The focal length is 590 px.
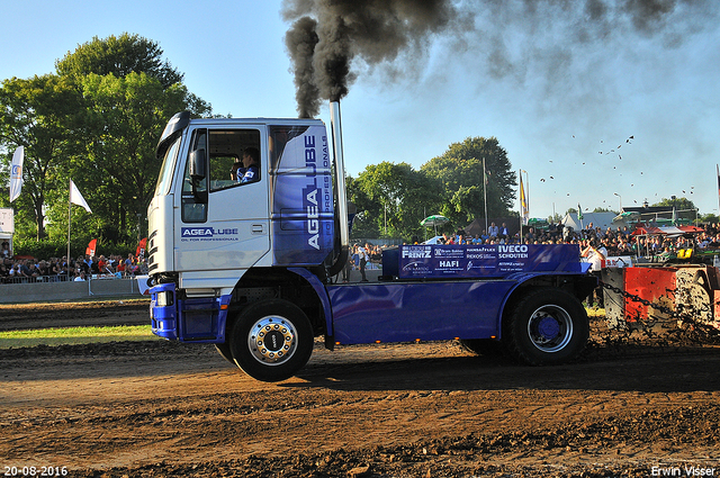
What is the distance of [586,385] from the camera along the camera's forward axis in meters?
6.72

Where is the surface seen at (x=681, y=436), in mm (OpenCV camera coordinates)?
(2636, 1625, 4855)

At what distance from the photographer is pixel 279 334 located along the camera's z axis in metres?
7.08

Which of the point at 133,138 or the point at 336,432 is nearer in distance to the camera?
the point at 336,432

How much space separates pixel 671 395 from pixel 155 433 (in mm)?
5165

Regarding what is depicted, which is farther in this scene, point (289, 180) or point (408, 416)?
point (289, 180)

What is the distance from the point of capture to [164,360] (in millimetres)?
9125

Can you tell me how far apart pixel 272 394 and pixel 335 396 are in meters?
0.74

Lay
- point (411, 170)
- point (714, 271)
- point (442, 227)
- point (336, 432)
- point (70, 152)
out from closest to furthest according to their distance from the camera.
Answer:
point (336, 432)
point (714, 271)
point (70, 152)
point (442, 227)
point (411, 170)

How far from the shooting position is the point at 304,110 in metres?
9.38

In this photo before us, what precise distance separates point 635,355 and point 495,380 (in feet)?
8.70

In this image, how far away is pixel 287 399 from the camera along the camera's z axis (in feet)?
20.9

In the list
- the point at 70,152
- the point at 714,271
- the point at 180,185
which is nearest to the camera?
the point at 180,185

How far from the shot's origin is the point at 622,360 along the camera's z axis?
8.15 meters

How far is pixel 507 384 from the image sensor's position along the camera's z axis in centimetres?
691

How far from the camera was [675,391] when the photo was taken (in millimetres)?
6352

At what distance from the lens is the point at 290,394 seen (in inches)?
262

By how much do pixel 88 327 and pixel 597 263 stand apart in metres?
13.7

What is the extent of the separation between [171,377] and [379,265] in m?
3.11

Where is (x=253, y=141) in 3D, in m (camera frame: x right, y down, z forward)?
(-1.30, -1.19, 7.21)

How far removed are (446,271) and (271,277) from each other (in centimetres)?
225

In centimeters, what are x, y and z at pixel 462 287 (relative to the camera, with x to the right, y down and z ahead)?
(133, 63, 766)
